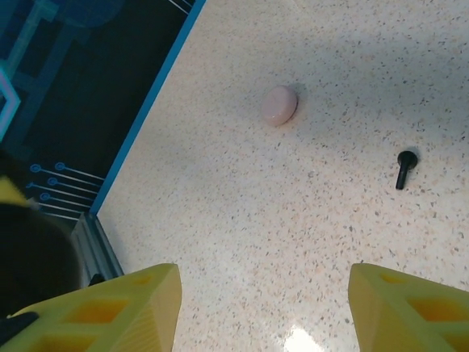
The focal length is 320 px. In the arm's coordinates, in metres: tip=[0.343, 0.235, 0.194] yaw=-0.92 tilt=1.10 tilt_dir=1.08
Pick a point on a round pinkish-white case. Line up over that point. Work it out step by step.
Round pinkish-white case: pixel (280, 106)
Spot straight below the gripper: (435, 304)
Gap right in the image ≈ -0.108 m
Gap up in the image ≈ 0.214 m
Image right, in the arm's axes = (cos(yaw), sin(yaw)) = (cos(-0.92), sin(-0.92)) = (0.606, -0.796)
Image up, in the arm's axes = (-sin(yaw), cos(yaw)) = (0.796, 0.606)
Move = gap right * image right + gap up * image up = -0.108 * (0.606, -0.796) + 0.214 * (0.796, 0.606) = (0.105, 0.216) m
New position = tip + move = (0.343, 0.235) + (0.105, 0.216) = (0.448, 0.451) m
Distance to move = sqrt(0.105^2 + 0.216^2) = 0.240 m
Lined up before the move (within 0.02 m)? 0.240 >= 0.02, so no
